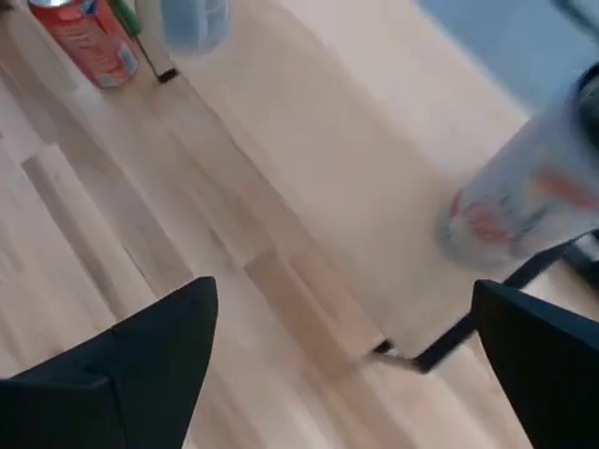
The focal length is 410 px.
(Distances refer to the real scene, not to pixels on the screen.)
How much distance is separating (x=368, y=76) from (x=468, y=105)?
3.22 inches

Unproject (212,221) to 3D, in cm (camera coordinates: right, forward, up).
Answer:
(-9.4, 44.6, 0.4)

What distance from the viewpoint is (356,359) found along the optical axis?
40.4 cm

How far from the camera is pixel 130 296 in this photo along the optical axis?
42.5cm

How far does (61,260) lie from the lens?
43.7 centimetres

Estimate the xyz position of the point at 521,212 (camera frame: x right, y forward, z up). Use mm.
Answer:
(102, 181, 6)

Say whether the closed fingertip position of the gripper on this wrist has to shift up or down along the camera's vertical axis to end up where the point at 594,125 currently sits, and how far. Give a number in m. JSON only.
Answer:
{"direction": "up", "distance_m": 0.053}

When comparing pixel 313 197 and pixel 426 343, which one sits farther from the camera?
pixel 313 197

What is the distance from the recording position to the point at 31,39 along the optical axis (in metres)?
0.515

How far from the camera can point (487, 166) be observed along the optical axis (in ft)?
0.700

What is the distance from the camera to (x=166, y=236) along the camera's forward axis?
0.442 meters

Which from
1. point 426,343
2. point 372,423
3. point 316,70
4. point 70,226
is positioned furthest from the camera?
point 70,226

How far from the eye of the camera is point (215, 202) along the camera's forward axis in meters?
0.452

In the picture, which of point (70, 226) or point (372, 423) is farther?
point (70, 226)

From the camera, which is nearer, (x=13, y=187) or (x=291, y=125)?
(x=291, y=125)

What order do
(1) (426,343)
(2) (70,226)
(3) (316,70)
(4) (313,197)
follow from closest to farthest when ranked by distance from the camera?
(1) (426,343)
(4) (313,197)
(3) (316,70)
(2) (70,226)

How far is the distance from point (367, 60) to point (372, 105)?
41 millimetres

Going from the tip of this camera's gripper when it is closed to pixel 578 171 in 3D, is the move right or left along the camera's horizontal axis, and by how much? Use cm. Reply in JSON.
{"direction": "right", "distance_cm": 8.4}

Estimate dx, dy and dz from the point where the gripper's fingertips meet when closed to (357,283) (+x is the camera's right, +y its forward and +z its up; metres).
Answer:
(0.025, 0.167, -0.022)

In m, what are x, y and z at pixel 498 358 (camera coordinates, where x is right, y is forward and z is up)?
(0.047, 0.092, -0.031)

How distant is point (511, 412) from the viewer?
387mm

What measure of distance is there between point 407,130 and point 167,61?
0.339 meters

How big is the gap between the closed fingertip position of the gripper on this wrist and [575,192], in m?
0.104

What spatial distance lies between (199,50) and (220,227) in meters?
0.185

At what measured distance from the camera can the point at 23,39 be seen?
1.691 feet

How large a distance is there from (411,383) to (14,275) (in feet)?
1.392

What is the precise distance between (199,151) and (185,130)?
0.107ft
